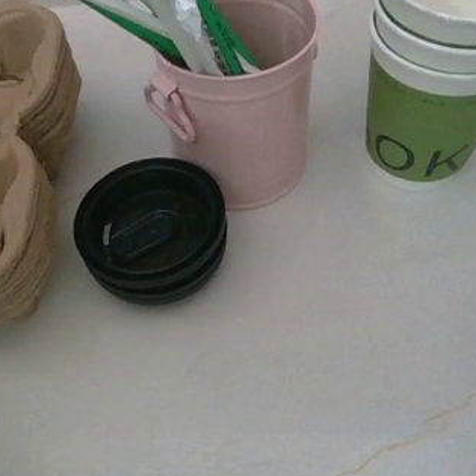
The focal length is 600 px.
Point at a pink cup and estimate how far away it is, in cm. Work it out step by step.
Location: (239, 126)
Endpoints: (148, 81), (309, 96)
Size in the image = sqrt((309 - 148)^2 + (96 - 81)^2) = 162 px
Actual size: about 9.3 cm
Depth = focal length * actual size / size in the image = 600 * 9.3 / 162 = 34.4 cm
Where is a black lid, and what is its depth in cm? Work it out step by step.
Location: (148, 224)
Endpoints: (74, 231), (225, 231)
Size in the image = 225 - 74 = 151 px
Actual size: about 8.9 cm
Depth = focal length * actual size / size in the image = 600 * 8.9 / 151 = 35.4 cm
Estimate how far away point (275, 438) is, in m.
0.313
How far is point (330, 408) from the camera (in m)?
0.318
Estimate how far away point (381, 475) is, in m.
0.297
